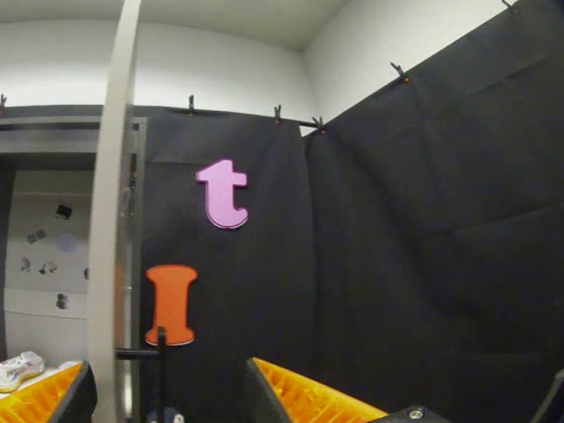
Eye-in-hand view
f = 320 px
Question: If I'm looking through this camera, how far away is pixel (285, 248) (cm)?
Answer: 99.6

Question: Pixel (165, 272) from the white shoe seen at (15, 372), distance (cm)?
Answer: 50.0

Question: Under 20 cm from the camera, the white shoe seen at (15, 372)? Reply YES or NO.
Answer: NO

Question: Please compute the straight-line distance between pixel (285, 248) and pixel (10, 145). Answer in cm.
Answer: 80.5

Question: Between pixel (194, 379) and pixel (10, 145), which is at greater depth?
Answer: pixel (194, 379)

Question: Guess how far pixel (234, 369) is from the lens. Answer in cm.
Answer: 82.9

